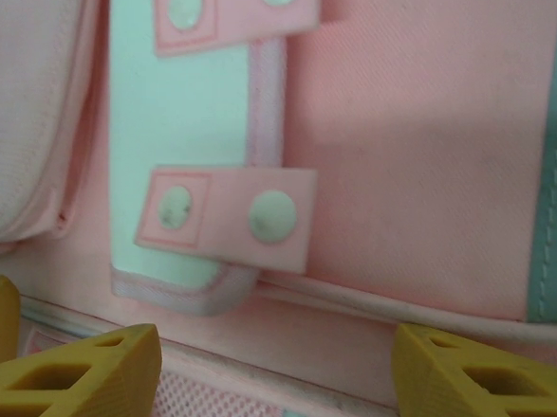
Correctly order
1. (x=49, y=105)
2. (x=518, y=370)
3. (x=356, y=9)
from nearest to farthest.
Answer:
(x=518, y=370) → (x=356, y=9) → (x=49, y=105)

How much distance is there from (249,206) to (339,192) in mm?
23

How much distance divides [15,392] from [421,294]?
0.082 meters

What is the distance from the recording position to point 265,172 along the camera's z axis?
9.0cm

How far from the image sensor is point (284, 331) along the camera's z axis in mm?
111

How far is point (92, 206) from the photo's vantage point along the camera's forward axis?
141 mm

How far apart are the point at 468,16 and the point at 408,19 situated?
0.49 inches

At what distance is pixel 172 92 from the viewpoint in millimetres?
106

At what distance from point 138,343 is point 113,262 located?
0.149 ft

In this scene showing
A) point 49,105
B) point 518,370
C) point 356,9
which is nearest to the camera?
point 518,370

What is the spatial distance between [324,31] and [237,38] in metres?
0.022

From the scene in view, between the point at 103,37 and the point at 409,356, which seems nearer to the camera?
the point at 409,356

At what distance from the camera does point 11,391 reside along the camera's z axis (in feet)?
0.201

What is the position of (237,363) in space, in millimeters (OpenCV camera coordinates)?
(-13, 49, 119)

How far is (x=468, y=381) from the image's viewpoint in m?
0.065

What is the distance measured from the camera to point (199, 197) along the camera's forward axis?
0.327 feet

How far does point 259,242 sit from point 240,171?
0.063 ft

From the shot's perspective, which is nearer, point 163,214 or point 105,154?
point 163,214

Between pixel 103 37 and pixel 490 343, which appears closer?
pixel 490 343

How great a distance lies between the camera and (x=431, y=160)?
85 millimetres

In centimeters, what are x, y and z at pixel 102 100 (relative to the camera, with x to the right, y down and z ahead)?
(-6.4, -3.9, 13.3)

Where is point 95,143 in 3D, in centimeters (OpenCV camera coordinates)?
(-6.8, -2.4, 13.8)

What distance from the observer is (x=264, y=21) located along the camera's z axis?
0.093m
